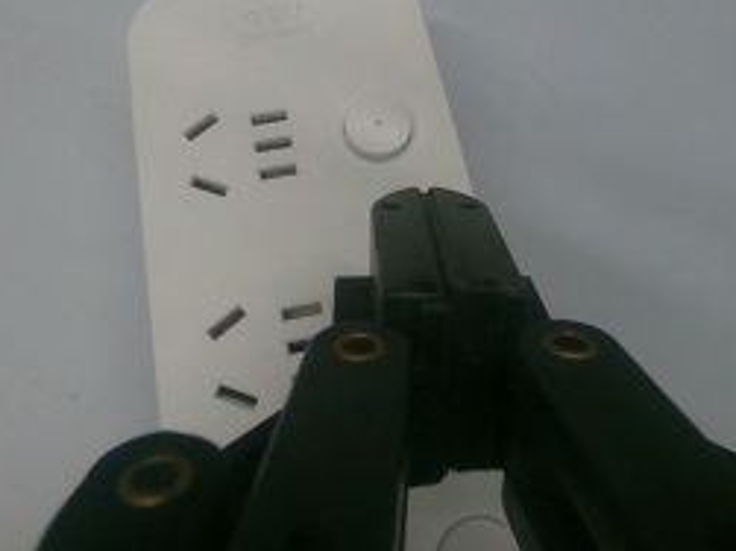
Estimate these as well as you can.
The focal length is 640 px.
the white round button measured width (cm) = 1.3
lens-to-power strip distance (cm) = 13.0
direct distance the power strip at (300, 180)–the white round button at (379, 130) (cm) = 2.0
